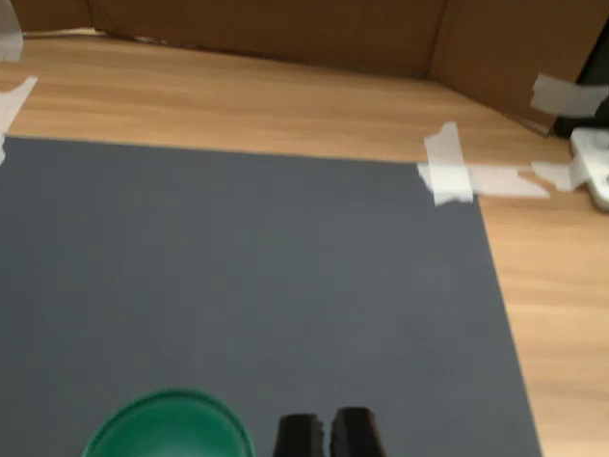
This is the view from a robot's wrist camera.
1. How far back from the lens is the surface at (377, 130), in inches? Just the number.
19.8
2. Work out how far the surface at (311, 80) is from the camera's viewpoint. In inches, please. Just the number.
21.5
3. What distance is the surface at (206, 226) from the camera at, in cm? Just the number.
41.6
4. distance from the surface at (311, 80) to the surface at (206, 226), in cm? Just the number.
20.3
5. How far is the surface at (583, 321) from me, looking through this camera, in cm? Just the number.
38.2
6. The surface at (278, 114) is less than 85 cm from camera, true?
yes
